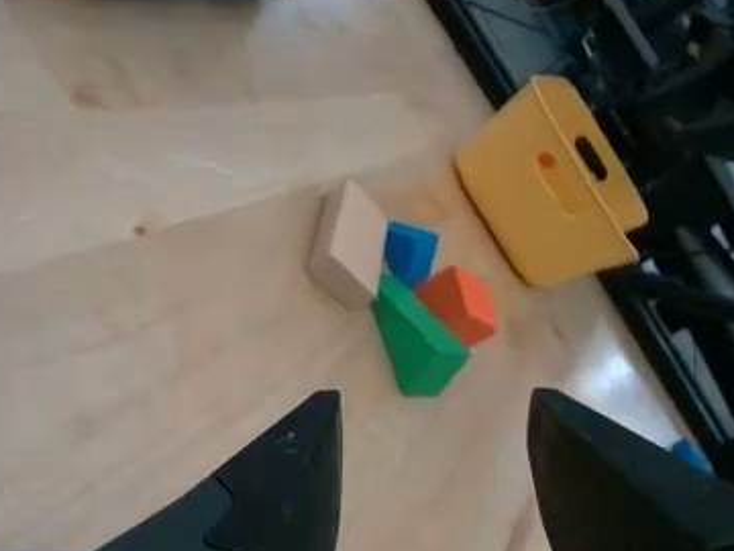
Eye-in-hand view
- Which is the closer of the two, pixel (x=455, y=229) or pixel (x=423, y=521)?
- Pixel (x=423, y=521).
- How far apart are pixel (x=423, y=521) and pixel (x=637, y=119) in real space, point to point in inches?
- About 20.9 inches.
- What's the straight distance from pixel (x=441, y=278) over to pixel (x=339, y=19) in inches?
- About 8.6 inches.
- Is pixel (x=637, y=119) less than 60 inches out from the lens?
- Yes.
- Tell which is farther away: pixel (x=221, y=211) or pixel (x=339, y=19).
- Pixel (x=339, y=19).
- Next: pixel (x=441, y=278) or pixel (x=398, y=131), which is closer to the camera?
- Pixel (x=441, y=278).
